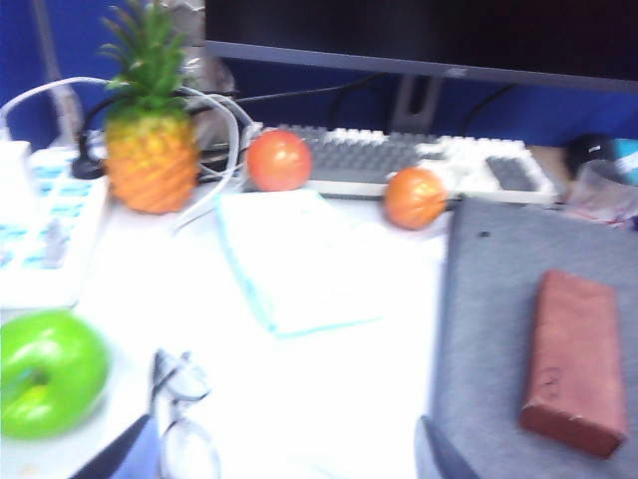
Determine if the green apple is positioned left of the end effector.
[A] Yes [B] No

A

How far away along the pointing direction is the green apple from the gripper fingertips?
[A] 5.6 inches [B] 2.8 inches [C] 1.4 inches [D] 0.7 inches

A

